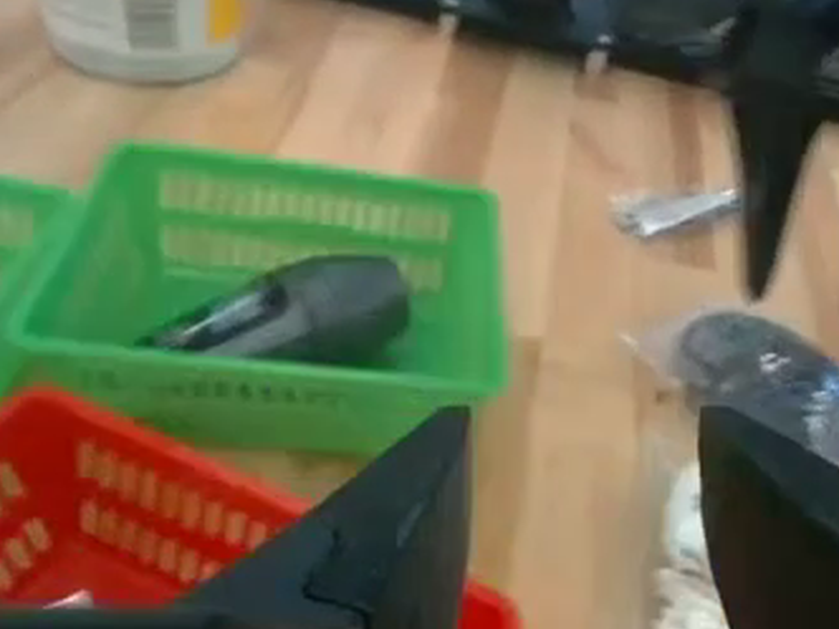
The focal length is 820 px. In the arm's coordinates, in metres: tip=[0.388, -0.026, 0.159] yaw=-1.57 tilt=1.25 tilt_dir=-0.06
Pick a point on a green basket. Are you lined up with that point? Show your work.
Green basket: at (253, 286)
Going straight down, the gripper lands: below the picture
Gap right in the picture ≈ -0.089 m
Gap up in the picture ≈ 0.164 m
Picture right, in the arm's axes = (cos(yaw), sin(yaw)) = (cos(-1.57), sin(-1.57)) = (0.001, -1.000)
Picture up, in the arm's axes = (-sin(yaw), cos(yaw)) = (1.000, 0.001)
Move = gap right × picture right + gap up × picture up = -0.089 × (0.001, -1.000) + 0.164 × (1.000, 0.001) = (0.164, 0.089) m
Target = tip + move = (0.388, -0.026) + (0.164, 0.089) = (0.552, 0.063) m
Distance to move = √(0.164² + 0.089²) = 0.187 m
Lined up (within 0.02 m)? 0.187 ≥ 0.02, so no
